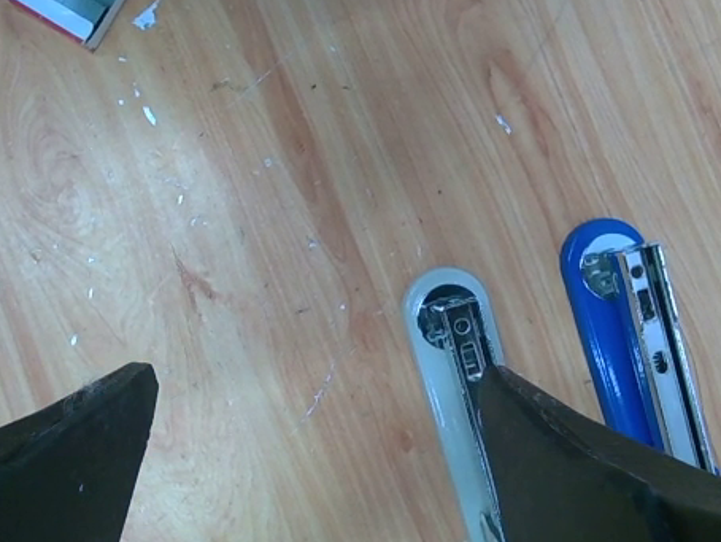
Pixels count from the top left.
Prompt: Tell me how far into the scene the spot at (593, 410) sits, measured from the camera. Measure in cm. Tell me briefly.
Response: The spot at (593, 410) lies at roughly 27 cm from the camera.

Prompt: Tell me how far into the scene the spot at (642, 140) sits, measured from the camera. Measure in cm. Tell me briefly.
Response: The spot at (642, 140) lies at roughly 28 cm from the camera.

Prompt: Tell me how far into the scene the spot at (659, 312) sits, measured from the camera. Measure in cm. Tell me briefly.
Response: The spot at (659, 312) lies at roughly 24 cm from the camera.

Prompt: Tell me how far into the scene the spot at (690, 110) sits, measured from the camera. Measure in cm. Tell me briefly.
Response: The spot at (690, 110) lies at roughly 28 cm from the camera.

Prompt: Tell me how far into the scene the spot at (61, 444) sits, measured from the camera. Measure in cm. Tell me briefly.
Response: The spot at (61, 444) lies at roughly 10 cm from the camera.

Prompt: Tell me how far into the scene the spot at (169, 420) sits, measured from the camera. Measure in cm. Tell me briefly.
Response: The spot at (169, 420) lies at roughly 26 cm from the camera.

